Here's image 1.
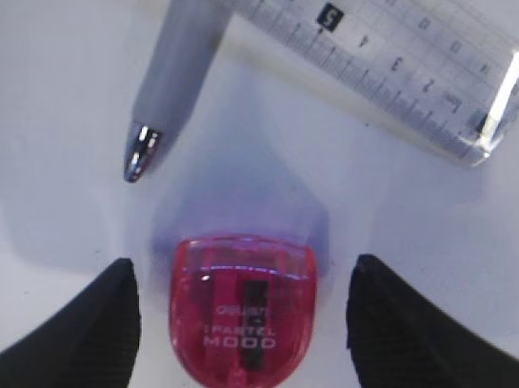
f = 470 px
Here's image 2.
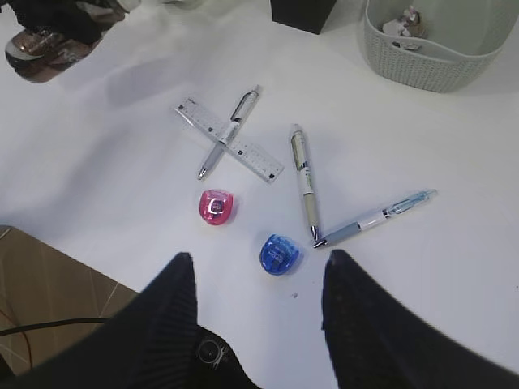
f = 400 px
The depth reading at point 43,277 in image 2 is 50.2 inches.
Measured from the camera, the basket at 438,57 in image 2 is 16.6 inches away.
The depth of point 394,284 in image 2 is 16.6 inches.
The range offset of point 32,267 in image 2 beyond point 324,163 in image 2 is 32.0 inches.
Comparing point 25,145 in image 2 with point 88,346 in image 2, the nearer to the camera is point 88,346 in image 2.
